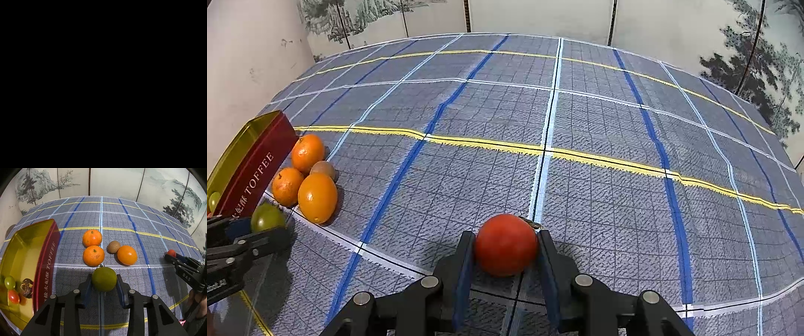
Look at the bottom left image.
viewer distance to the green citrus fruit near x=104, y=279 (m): 0.096
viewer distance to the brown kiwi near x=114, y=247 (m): 0.150
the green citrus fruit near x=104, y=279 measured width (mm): 33
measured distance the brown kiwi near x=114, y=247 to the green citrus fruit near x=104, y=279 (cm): 7.3
